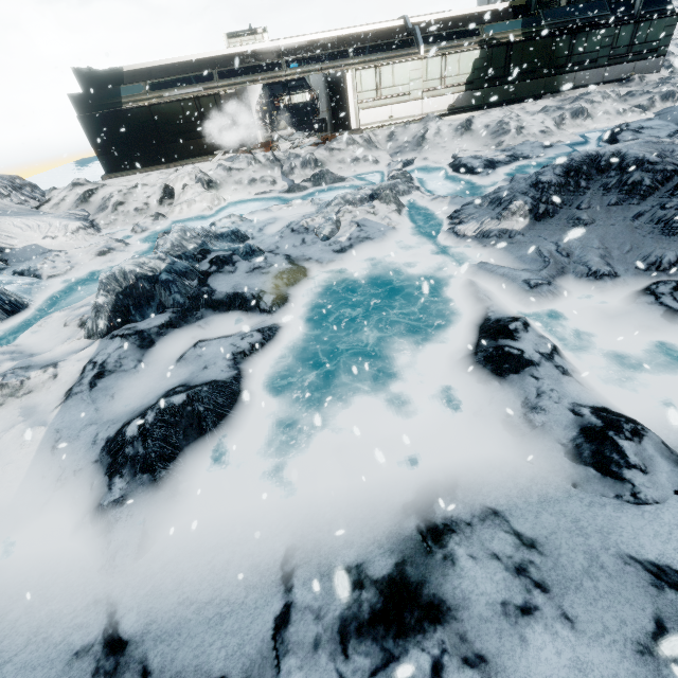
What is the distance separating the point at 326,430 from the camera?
15.2 ft

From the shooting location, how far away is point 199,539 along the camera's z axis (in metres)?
3.61

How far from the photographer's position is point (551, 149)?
551 inches

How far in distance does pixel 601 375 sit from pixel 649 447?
149 cm

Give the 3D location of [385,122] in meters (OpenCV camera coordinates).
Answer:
(2.62, -12.33, 19.30)

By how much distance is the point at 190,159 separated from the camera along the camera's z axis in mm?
18531

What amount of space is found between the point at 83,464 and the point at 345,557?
12.0ft

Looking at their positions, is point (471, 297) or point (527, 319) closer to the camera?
point (527, 319)

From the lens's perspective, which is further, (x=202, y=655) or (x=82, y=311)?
(x=82, y=311)

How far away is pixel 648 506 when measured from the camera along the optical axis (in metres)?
3.04

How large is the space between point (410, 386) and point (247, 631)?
3352 millimetres

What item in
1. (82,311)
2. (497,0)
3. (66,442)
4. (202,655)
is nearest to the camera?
(202,655)

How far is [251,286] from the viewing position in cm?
730

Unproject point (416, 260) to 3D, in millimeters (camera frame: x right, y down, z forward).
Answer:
(1825, -1850, 7945)

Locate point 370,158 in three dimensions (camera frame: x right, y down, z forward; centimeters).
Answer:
(146, -846, 1588)

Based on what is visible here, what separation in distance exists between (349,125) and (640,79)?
56.0 ft

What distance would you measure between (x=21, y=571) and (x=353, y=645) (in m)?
3.65

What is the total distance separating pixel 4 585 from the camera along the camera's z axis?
3496mm

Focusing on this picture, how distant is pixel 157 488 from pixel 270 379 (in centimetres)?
219

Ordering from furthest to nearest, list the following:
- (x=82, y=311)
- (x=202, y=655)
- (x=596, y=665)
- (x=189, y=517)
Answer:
(x=82, y=311)
(x=189, y=517)
(x=202, y=655)
(x=596, y=665)

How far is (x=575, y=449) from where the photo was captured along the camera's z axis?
3.64 meters

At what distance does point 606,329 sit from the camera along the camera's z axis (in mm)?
5258

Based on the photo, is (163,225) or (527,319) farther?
(163,225)
